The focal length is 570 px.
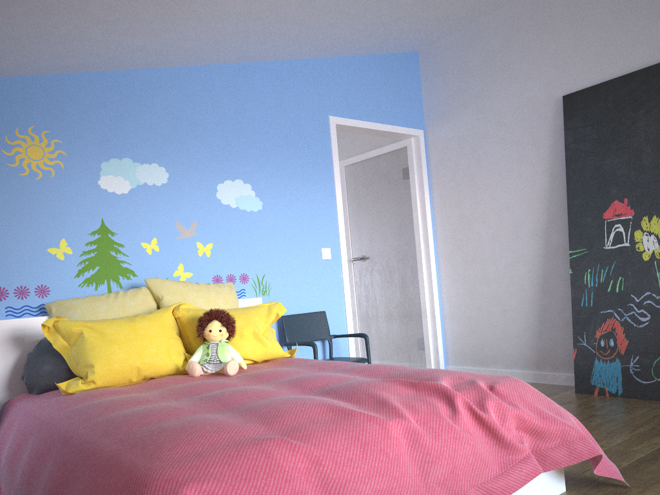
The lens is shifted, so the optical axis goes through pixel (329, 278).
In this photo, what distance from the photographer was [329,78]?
4338 mm

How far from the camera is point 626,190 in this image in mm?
3562

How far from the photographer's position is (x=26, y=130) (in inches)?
119

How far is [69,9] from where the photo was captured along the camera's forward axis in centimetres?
243

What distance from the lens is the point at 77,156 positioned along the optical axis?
10.4 ft

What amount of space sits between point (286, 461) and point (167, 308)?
161cm

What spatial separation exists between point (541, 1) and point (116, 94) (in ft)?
9.76

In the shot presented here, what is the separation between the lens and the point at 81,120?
3207mm

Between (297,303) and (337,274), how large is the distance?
424 mm

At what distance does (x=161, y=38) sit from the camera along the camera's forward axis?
305 cm

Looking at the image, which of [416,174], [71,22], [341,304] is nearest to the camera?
[71,22]

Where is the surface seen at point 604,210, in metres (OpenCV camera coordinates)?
(1.76, -0.44, 3.67)

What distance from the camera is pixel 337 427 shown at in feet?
5.31

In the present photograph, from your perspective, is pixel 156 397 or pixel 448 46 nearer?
pixel 156 397

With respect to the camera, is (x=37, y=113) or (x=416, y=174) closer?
(x=37, y=113)

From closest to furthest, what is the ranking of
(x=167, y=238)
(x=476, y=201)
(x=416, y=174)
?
(x=167, y=238), (x=476, y=201), (x=416, y=174)

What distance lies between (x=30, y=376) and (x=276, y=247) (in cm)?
177

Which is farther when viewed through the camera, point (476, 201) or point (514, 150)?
point (476, 201)

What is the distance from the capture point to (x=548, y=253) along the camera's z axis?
4.11m

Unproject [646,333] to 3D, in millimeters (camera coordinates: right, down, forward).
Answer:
(1904, 328, 3429)

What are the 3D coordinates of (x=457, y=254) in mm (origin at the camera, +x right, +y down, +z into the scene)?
(1067, -206, 4761)

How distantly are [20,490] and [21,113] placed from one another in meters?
2.00

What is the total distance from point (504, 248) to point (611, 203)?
924 mm
